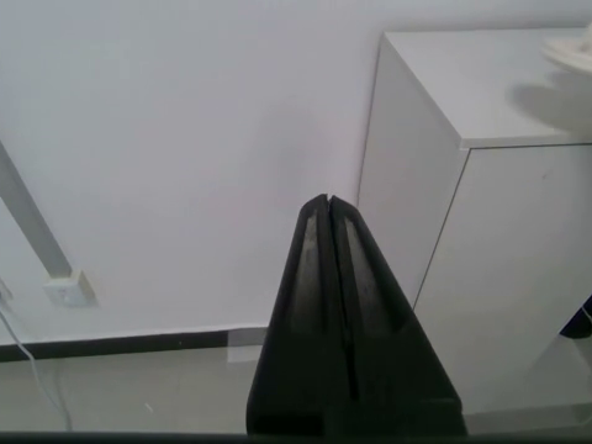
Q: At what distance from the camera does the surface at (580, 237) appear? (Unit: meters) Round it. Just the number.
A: 0.38
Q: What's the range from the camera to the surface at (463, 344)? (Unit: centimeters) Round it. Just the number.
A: 50
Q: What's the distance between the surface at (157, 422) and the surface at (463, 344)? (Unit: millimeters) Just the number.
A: 577
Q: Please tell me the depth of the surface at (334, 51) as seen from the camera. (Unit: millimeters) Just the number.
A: 478
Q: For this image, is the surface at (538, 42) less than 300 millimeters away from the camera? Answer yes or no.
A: no
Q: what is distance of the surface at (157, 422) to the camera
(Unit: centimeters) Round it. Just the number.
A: 75
